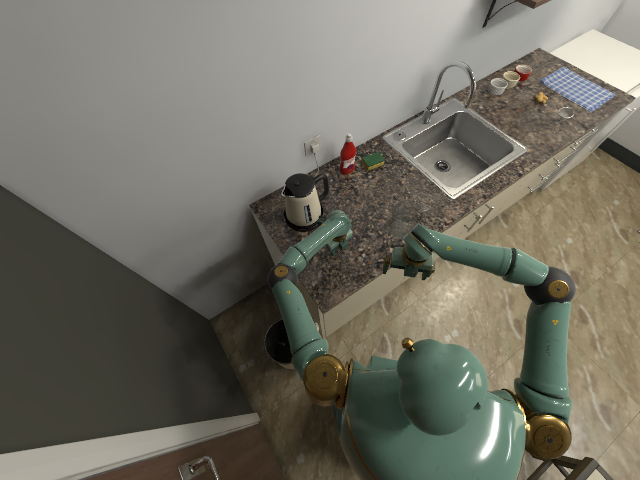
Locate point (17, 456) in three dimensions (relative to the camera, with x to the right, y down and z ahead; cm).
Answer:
(-43.7, 31.2, 42.6)

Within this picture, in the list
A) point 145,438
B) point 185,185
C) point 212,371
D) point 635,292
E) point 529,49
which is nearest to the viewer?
point 145,438

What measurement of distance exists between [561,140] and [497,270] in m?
1.306

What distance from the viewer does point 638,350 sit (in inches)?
73.03

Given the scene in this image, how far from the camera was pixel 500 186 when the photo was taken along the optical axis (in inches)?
54.49

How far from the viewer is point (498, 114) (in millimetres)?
1614

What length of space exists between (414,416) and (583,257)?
2441mm

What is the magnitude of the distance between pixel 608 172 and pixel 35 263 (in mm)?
3694

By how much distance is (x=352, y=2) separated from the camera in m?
0.951

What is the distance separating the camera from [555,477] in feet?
5.174

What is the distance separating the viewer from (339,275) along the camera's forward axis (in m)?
1.204

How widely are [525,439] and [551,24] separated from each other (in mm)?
2270

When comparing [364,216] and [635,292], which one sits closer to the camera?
[364,216]

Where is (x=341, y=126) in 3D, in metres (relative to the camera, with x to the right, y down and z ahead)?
(0.099, -0.523, 1.361)

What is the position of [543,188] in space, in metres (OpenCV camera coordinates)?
(1.814, -0.418, 2.396)

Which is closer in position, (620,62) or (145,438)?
(145,438)

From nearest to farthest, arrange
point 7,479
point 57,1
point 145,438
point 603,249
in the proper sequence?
point 7,479, point 57,1, point 145,438, point 603,249

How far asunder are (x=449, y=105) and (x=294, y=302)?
148.9cm

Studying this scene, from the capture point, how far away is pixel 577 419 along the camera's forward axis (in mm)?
1696

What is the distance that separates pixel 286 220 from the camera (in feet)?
4.317

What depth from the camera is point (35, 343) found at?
58.6cm

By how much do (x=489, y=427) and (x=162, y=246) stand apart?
1269mm
